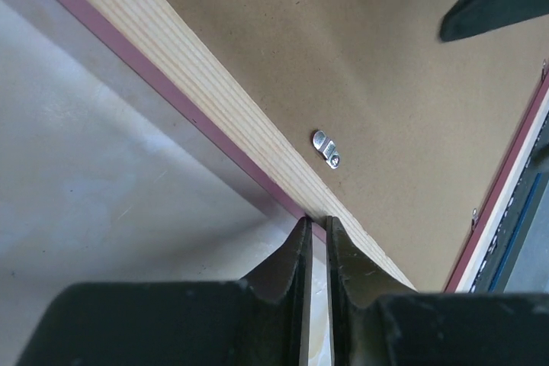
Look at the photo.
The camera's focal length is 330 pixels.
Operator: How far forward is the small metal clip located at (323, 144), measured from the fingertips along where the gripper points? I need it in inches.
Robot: 1.3 inches.
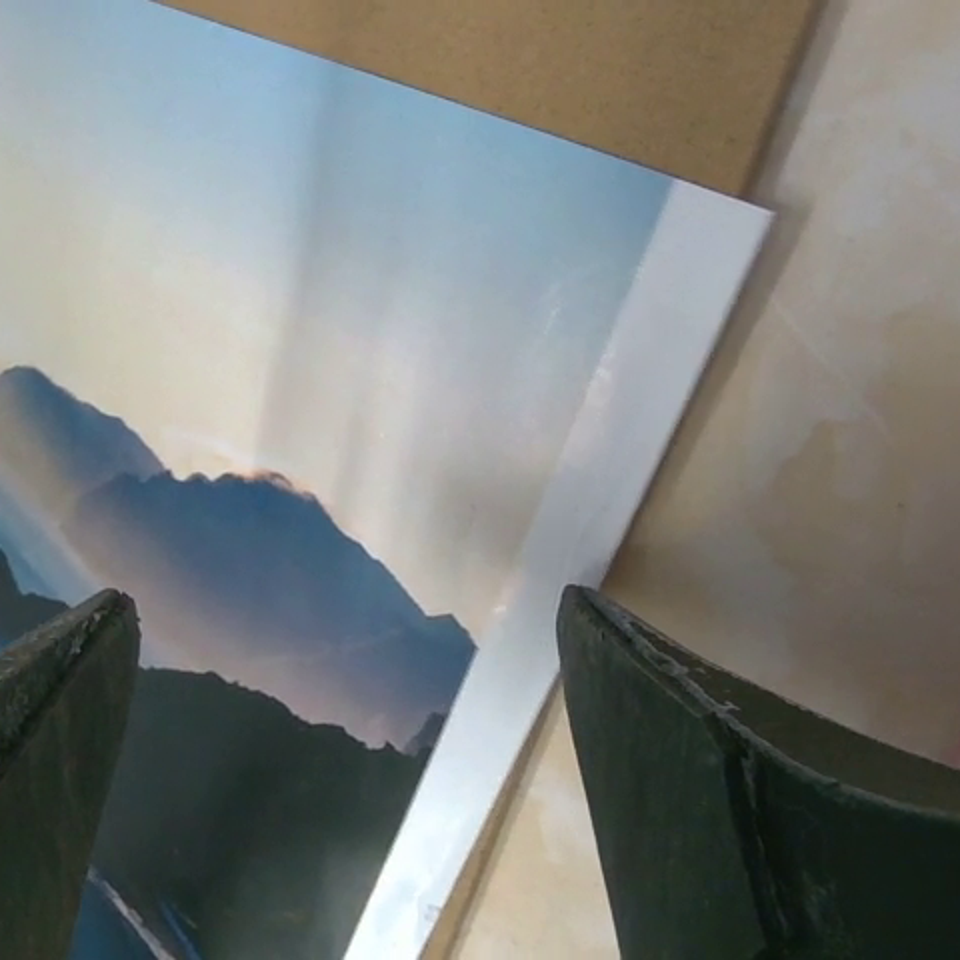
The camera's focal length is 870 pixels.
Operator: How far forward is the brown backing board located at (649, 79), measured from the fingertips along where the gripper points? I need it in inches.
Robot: 2.1 inches.
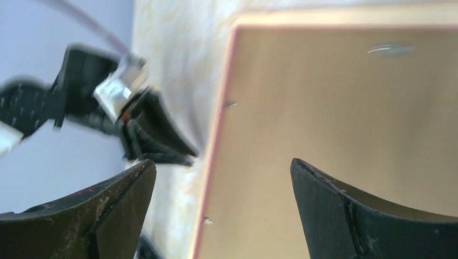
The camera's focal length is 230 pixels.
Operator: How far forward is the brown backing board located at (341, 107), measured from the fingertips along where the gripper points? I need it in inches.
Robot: 3.3 inches.
